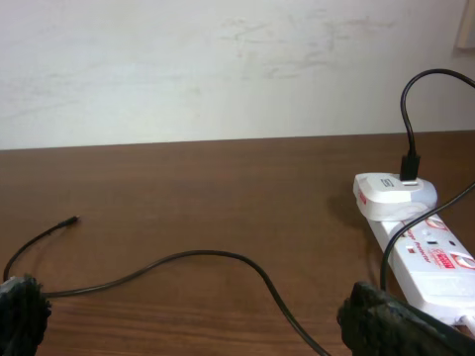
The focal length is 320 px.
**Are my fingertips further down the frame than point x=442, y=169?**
Yes.

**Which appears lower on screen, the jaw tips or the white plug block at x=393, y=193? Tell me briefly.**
In the photo, the jaw tips appear lower than the white plug block at x=393, y=193.

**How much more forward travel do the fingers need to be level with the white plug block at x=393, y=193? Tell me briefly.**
Close to 215 mm.

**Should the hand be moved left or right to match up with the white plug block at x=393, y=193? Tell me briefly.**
Right, no doubt.

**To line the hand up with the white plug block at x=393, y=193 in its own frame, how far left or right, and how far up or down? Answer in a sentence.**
You'd move 196 mm to the right and 77 mm down.

